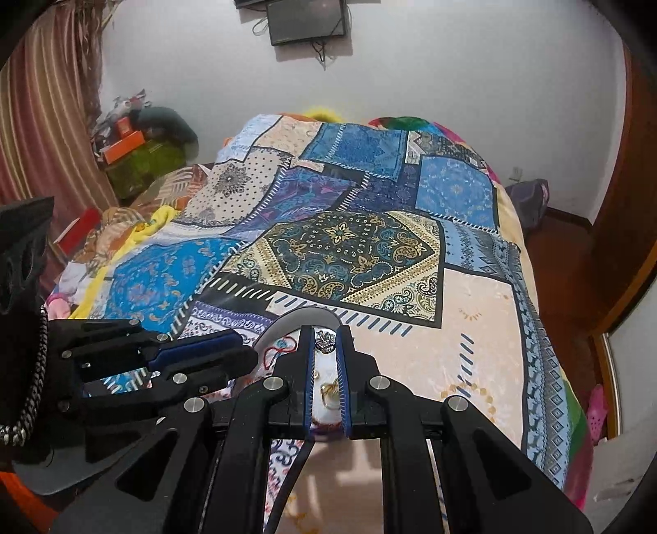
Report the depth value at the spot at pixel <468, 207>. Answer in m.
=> about 0.48 m
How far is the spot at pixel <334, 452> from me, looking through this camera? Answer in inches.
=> about 6 in
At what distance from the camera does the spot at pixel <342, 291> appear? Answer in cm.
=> about 25 cm
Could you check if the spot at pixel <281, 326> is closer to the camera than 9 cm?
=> no
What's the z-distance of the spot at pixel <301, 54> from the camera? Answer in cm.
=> about 98 cm
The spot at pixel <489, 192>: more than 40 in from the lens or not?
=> no
